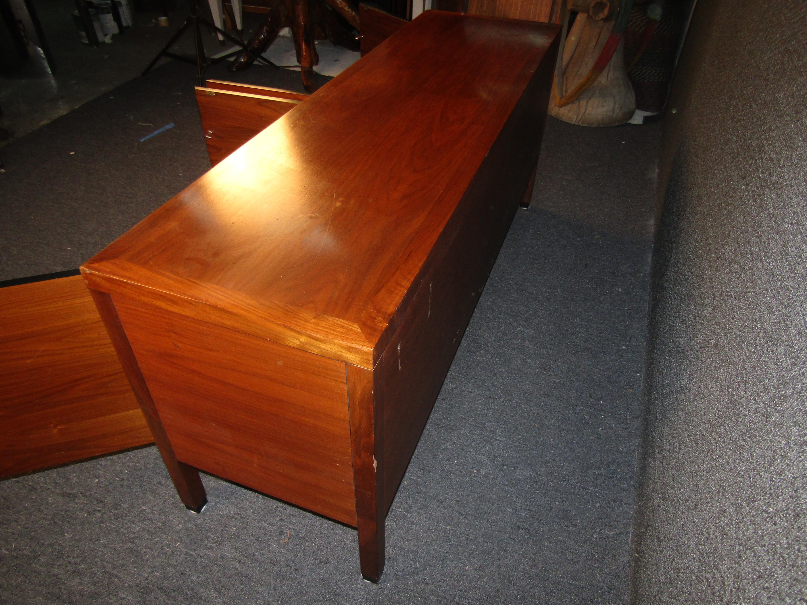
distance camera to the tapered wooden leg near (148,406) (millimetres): 1190
